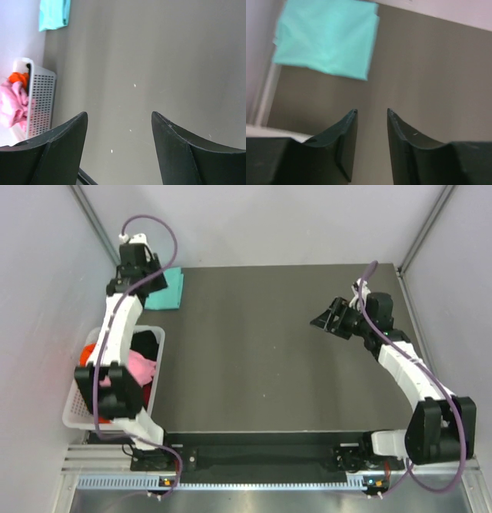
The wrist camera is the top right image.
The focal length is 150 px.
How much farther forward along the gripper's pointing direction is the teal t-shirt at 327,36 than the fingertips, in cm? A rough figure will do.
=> Roughly 25 centimeters.
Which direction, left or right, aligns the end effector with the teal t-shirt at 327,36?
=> I'd say left.
